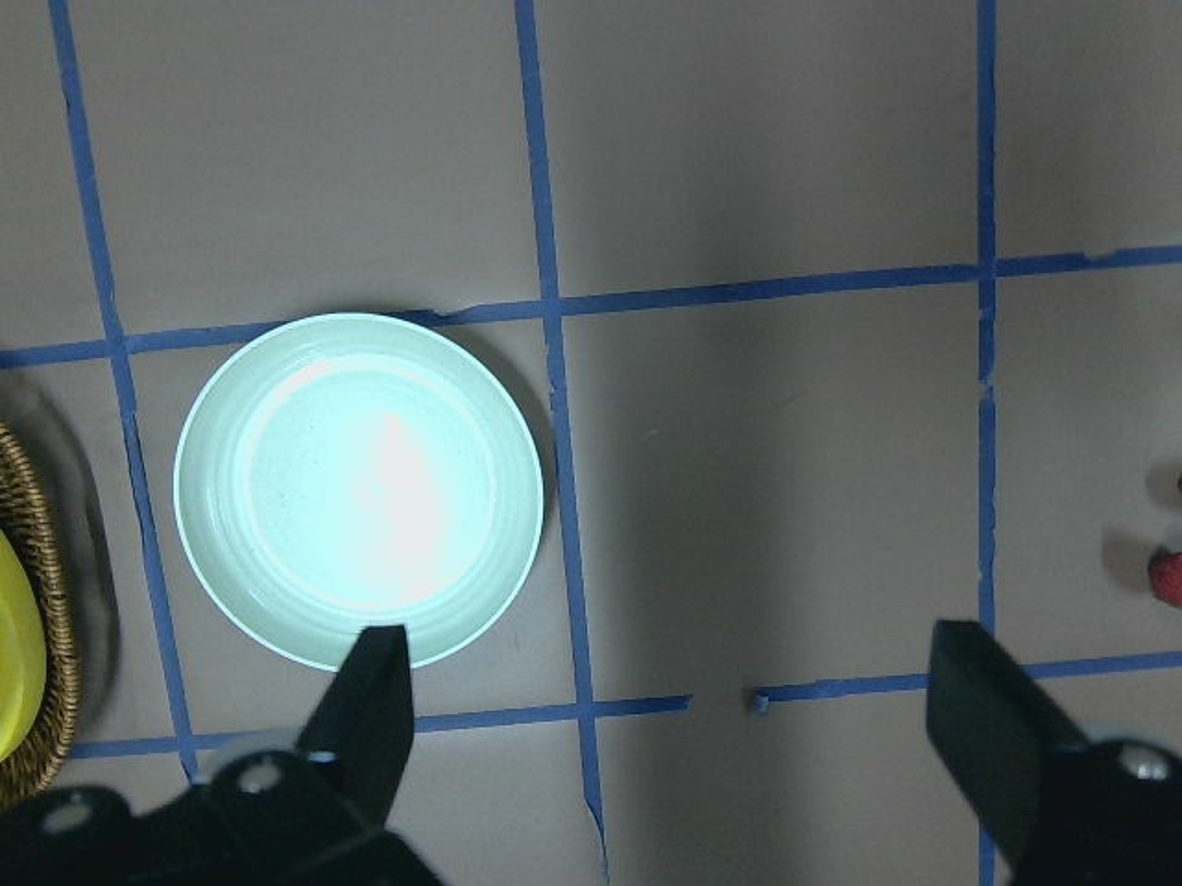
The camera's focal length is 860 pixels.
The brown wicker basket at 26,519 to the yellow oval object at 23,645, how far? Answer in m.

approximately 0.067 m

